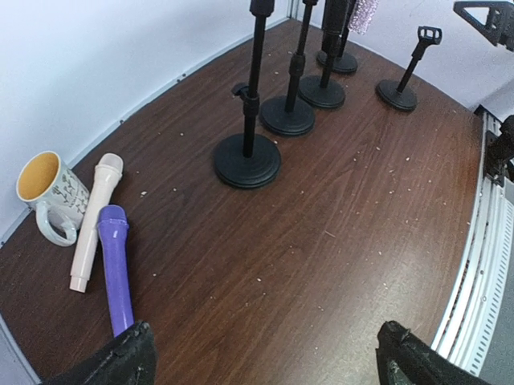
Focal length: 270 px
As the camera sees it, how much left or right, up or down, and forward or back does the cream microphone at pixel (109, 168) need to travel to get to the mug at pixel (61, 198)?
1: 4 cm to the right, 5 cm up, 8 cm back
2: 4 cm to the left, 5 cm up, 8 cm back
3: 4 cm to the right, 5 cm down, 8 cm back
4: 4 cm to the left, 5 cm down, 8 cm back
4
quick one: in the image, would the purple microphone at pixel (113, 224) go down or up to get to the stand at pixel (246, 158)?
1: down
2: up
2
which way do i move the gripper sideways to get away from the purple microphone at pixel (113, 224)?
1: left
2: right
2
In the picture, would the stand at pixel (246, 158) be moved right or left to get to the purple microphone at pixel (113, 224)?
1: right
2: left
2
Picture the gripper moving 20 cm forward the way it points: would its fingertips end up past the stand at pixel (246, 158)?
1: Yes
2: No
2
